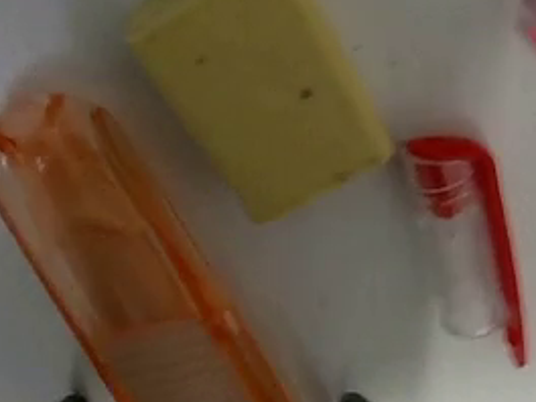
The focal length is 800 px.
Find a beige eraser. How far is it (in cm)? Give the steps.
Pixel: (236, 41)
Endpoints: (185, 126), (334, 35)
Size in pixels = √((334 - 185)² + (126 - 35)²) = 175 px
Real size ≈ 2.2 cm
Distance from the camera = focal length · real size / size in pixels = 800 · 2.2 / 175 = 10.1 cm
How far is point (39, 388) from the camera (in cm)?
14.5
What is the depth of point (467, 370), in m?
0.15
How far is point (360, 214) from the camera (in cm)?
12.4
